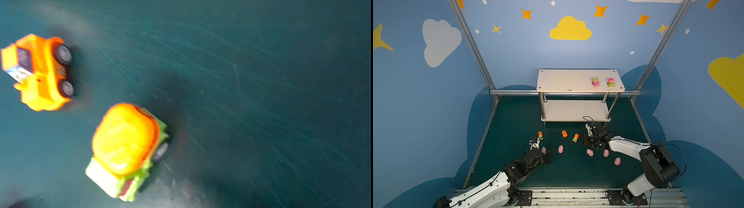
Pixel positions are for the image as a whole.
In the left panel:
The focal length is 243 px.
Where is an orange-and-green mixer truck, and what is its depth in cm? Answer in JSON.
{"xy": [125, 150], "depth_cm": 11.2}
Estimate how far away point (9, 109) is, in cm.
19.2
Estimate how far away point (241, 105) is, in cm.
12.6
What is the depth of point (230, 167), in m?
0.126
